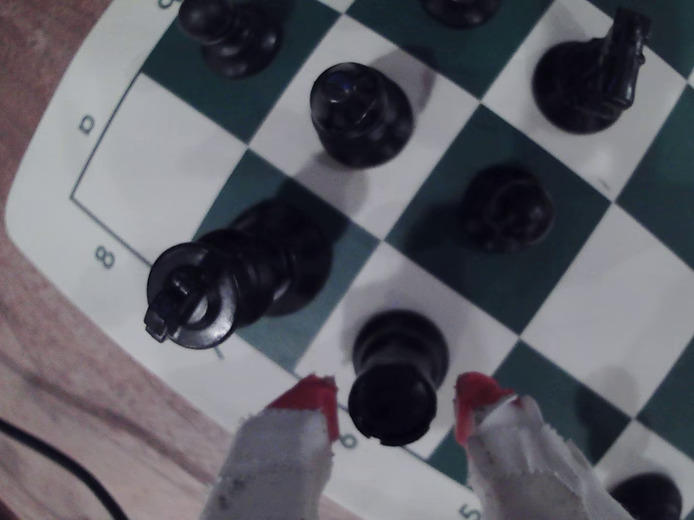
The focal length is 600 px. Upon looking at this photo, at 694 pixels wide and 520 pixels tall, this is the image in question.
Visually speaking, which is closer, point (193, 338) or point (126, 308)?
point (193, 338)

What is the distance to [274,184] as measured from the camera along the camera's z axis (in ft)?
0.43

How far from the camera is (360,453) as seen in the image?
0.14m

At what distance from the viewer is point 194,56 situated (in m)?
0.13

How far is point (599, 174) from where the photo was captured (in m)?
0.12

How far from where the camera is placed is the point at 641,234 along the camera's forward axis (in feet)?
0.40

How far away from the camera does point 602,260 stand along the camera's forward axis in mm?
123

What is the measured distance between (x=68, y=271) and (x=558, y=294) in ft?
0.40

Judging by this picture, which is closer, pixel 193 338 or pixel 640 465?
pixel 193 338

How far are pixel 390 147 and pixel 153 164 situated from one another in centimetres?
5.8

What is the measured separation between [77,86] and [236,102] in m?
0.05

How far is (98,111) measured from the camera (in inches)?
5.33

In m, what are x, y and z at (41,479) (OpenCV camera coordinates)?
(-0.100, 0.069, 0.150)

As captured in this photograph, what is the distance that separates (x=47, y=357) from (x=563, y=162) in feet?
0.47

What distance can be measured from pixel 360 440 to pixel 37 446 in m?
0.10

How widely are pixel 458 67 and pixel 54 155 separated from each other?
106 mm

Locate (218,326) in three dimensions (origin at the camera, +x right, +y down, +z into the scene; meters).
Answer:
(-0.018, 0.009, 0.083)

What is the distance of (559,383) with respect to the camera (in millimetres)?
127

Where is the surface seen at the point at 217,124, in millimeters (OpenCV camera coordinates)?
(-30, -31, 132)

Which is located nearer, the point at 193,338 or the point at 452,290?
the point at 193,338

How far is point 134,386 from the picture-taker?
14.1cm
